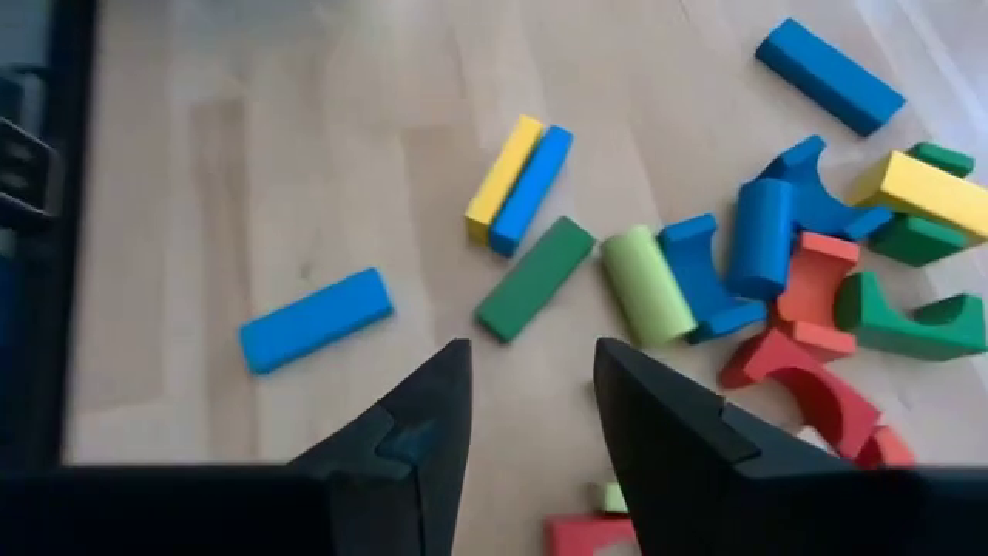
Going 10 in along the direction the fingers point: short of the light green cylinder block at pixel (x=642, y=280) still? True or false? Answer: False.
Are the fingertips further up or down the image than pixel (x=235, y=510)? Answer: Up.
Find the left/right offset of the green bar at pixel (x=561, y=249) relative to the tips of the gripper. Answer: Right 1.0 in.
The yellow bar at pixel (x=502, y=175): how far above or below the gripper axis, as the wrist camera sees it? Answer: Up 0.5 in.
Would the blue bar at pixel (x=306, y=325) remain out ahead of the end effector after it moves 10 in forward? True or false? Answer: False.
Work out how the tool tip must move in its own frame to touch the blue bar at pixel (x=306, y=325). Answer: Left 4.1 in, down 2.2 in, forward 5.1 in.
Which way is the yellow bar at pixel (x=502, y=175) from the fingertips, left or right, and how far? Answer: Left 0.2 in.
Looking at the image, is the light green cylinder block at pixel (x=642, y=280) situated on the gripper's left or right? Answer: Right.
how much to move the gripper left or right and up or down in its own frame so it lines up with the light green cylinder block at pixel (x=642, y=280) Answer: Right 2.6 in, down 1.4 in.
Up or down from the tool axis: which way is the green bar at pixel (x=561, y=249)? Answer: Down.
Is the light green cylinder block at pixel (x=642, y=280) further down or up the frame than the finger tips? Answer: Up.
